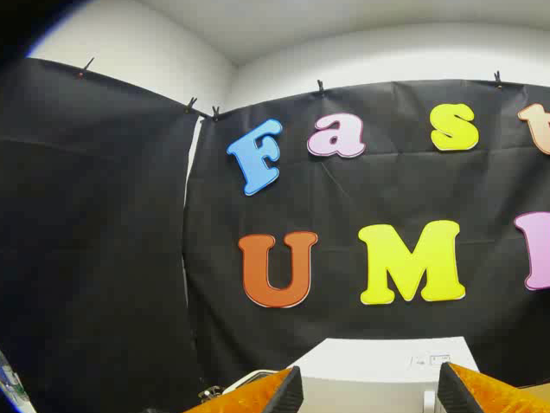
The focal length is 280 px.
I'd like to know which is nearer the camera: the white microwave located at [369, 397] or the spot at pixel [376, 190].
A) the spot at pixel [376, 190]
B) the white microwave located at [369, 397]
B
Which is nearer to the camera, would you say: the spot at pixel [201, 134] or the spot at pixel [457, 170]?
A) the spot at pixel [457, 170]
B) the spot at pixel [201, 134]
A
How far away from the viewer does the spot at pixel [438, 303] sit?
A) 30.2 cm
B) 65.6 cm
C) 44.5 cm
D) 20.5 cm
B
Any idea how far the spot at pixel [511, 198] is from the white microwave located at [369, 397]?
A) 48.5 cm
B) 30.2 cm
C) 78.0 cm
C
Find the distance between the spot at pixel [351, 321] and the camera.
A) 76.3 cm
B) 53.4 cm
A
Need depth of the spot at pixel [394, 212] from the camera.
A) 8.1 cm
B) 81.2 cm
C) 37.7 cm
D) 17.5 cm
B
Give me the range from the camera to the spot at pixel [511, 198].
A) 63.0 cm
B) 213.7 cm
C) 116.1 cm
A
